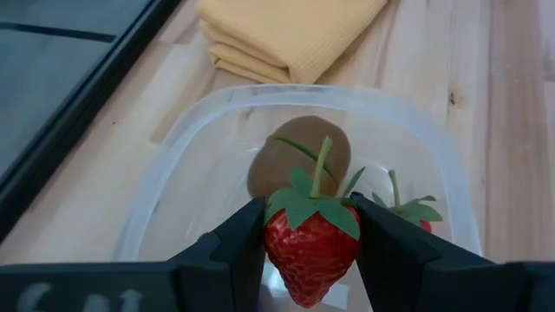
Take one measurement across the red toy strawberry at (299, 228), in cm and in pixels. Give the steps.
Physical span ~ 3.0 cm
Endpoints: (265, 241), (354, 209)
Span in pixels = sqrt((354 - 265)**2 + (241 - 209)**2) = 95 px
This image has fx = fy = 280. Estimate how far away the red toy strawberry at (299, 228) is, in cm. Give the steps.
Distance from the camera = focal length * physical span / span in pixels = 280 * 3.0 / 95 = 8.8 cm
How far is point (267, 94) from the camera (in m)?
0.185
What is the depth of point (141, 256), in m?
0.188
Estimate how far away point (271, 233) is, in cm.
8.5
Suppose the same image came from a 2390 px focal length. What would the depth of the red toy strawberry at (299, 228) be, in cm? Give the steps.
Distance from the camera = focal length * physical span / span in pixels = 2390 * 3.0 / 95 = 75.5 cm
